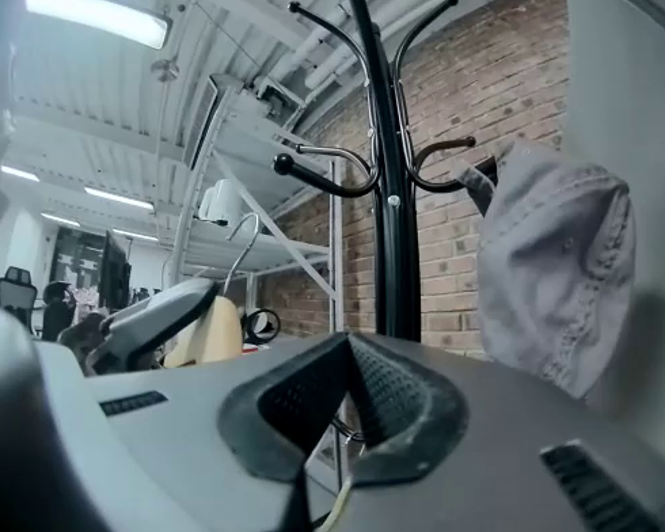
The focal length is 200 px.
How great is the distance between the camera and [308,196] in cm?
122.4

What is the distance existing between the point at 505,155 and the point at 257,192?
1.289m

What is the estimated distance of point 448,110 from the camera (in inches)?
23.34

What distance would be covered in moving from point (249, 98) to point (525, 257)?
67.09 inches

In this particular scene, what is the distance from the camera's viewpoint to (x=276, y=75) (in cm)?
97.4

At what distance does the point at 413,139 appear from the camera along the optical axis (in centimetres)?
71.9

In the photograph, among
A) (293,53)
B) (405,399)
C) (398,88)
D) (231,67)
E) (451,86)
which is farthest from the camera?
(231,67)

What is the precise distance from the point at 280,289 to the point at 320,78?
139.4 centimetres

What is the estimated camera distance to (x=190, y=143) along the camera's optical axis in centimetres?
161.2

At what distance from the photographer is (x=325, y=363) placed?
0.302 feet

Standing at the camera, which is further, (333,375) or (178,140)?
(178,140)

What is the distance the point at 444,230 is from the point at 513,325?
621mm

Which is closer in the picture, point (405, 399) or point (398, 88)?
point (405, 399)

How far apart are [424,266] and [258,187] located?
3.304 feet

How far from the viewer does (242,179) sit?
1034 millimetres

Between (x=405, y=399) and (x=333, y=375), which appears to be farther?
(x=333, y=375)

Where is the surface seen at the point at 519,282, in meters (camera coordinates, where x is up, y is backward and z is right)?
(-0.012, -0.086, 0.097)

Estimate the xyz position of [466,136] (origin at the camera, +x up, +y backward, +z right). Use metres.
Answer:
(0.445, -0.552, 0.472)

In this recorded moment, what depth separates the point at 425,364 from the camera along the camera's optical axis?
0.251 ft

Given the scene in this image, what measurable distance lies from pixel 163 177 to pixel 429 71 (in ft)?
11.102

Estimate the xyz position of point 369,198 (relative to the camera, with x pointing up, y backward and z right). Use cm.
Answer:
(30.2, -88.5, 16.8)

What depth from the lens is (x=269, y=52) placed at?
1006 mm

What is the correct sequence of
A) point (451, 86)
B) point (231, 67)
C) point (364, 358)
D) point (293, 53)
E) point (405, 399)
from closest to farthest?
point (405, 399)
point (364, 358)
point (451, 86)
point (293, 53)
point (231, 67)
